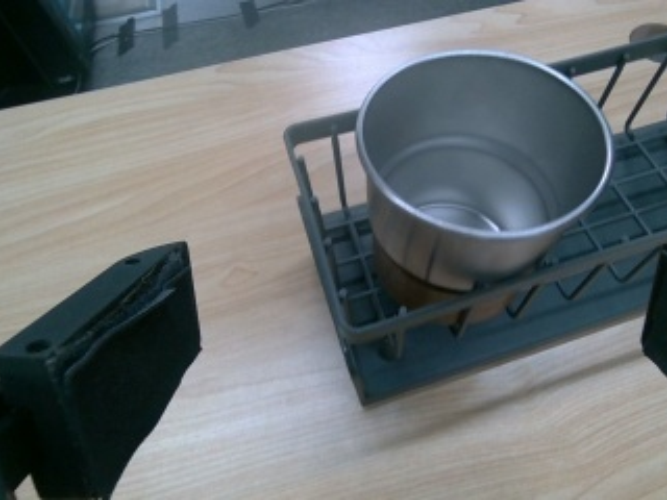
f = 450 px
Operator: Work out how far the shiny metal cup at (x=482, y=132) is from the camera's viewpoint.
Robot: Looks like 18.5cm.
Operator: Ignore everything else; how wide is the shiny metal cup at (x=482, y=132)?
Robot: 7.7cm, roughly.
